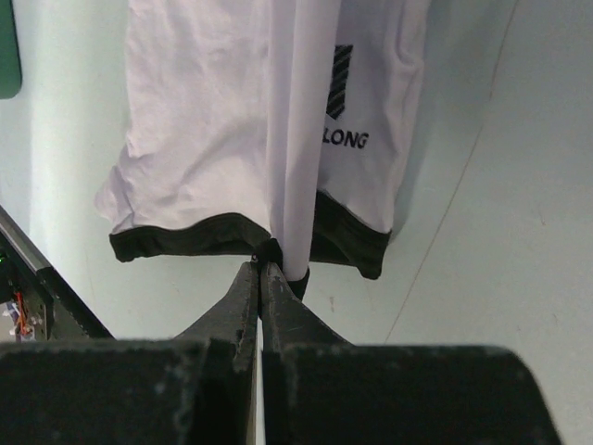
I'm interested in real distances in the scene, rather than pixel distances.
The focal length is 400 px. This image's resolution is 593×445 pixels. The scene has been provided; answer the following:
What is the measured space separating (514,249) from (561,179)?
27 millimetres

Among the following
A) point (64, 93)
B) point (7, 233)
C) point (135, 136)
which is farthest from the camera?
point (7, 233)

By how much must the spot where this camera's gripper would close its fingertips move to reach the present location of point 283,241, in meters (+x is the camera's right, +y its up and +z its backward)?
(0.008, 0.011, -0.003)

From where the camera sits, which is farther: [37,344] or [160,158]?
[160,158]

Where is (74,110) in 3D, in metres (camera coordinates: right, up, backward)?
(-0.175, 0.088, -0.298)

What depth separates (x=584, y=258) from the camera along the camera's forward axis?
0.436 ft

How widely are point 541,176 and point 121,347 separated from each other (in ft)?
0.46

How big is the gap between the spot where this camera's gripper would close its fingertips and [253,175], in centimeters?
6.2

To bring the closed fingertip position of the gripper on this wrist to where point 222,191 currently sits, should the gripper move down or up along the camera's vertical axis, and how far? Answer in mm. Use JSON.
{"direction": "up", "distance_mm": 34}

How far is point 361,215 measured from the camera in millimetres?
164

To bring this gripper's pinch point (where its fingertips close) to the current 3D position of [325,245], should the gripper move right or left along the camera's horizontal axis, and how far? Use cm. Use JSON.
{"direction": "right", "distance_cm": 2.6}

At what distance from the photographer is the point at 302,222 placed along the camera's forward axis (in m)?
0.15

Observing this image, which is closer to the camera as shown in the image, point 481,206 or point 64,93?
point 481,206

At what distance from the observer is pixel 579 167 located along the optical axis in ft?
0.42

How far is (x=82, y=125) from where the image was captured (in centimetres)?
29.7

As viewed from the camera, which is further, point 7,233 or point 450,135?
point 7,233

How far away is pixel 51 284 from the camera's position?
0.42m

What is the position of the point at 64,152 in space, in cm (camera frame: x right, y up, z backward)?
(-20.0, 6.0, -32.5)

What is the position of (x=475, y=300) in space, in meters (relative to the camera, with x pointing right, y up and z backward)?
(0.067, -0.030, -0.156)

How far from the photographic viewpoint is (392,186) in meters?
0.16

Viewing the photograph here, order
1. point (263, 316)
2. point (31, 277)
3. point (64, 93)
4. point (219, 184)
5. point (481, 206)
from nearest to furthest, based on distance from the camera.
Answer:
point (263, 316) → point (481, 206) → point (219, 184) → point (64, 93) → point (31, 277)

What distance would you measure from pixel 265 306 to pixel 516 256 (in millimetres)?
95

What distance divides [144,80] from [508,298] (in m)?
0.21

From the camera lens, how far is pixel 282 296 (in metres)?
0.10

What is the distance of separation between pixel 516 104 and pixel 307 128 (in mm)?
68

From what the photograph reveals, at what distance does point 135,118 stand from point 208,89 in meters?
0.06

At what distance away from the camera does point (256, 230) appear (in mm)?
201
